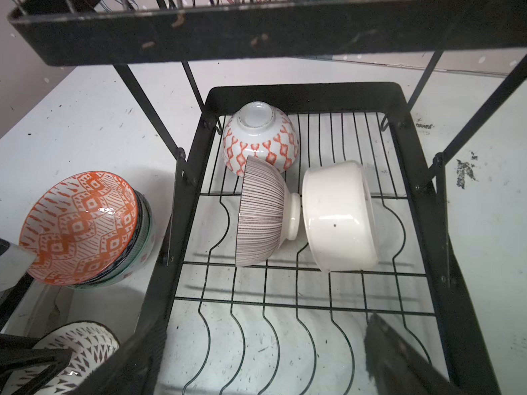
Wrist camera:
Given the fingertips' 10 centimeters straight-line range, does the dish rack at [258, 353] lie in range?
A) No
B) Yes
A) No
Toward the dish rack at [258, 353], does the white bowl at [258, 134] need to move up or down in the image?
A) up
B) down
B) down
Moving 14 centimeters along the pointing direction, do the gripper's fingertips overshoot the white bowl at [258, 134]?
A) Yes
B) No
B) No
